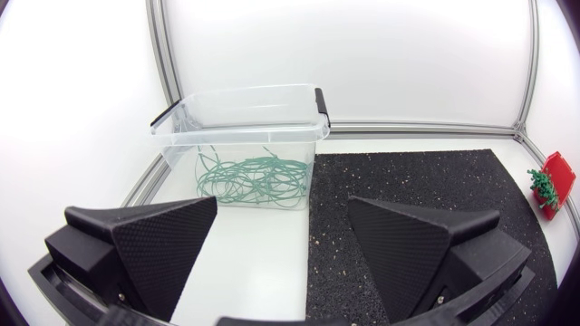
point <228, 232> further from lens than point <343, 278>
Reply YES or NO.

YES

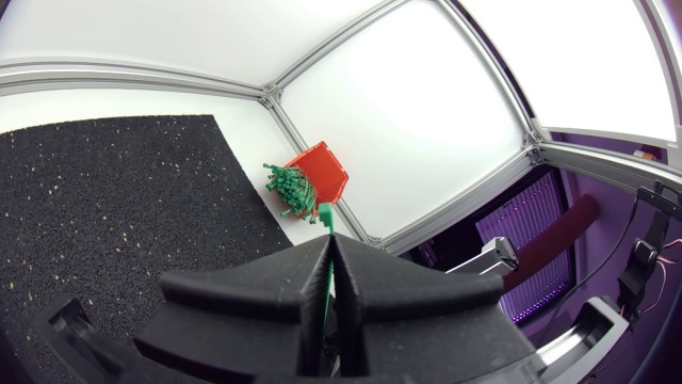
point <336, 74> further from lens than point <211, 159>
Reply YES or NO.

YES

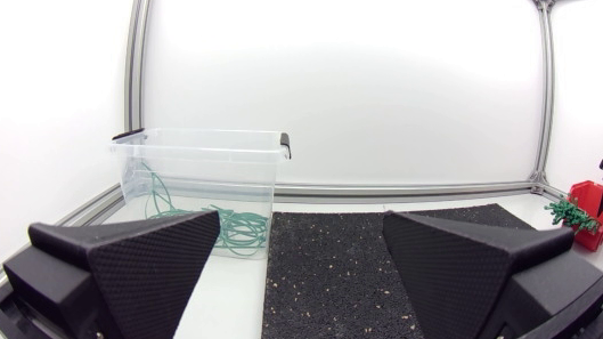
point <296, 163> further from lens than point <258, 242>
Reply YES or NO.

YES

